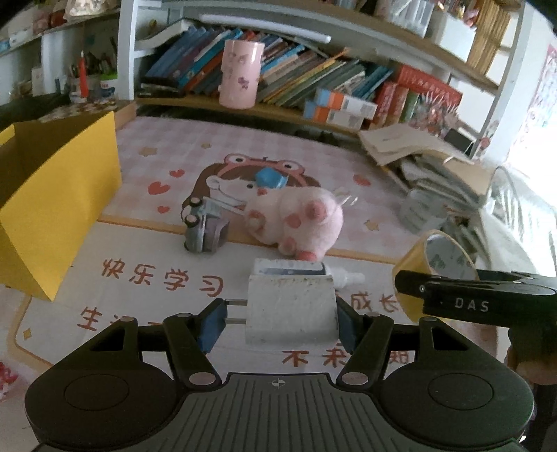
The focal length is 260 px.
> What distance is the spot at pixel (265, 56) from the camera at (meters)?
Looks like 0.505 m.
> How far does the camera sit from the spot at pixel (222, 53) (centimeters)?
Depth: 50.1 cm.
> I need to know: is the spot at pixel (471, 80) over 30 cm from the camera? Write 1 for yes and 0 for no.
1
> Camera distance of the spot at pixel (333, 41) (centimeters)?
About 53.7 cm.
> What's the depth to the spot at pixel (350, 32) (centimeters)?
Depth: 51.2 cm.
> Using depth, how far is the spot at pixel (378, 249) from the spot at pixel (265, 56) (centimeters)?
approx 50.5 cm
